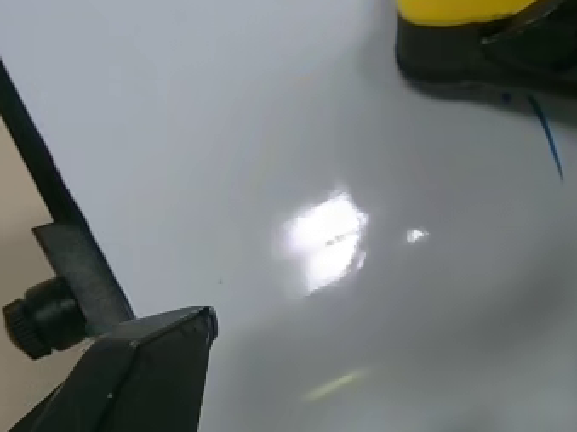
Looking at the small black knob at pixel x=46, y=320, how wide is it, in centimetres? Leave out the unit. 1.4
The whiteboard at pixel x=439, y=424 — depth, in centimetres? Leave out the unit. 14.4
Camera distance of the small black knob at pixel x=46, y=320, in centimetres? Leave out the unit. 12.7
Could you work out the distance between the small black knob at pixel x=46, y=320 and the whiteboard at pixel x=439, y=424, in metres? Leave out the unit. 0.081
